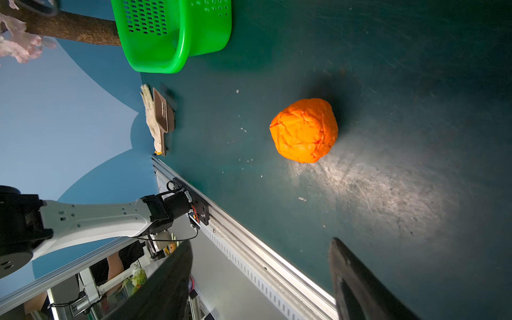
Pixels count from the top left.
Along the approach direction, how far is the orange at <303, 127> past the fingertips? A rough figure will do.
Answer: 97 millimeters
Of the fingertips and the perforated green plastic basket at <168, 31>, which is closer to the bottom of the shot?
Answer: the fingertips
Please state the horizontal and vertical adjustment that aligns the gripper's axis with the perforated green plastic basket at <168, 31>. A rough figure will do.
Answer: left: 187 millimeters / up: 129 millimeters
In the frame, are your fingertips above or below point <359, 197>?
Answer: below
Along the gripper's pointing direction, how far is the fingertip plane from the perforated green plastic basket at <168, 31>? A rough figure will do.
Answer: 372 millimeters
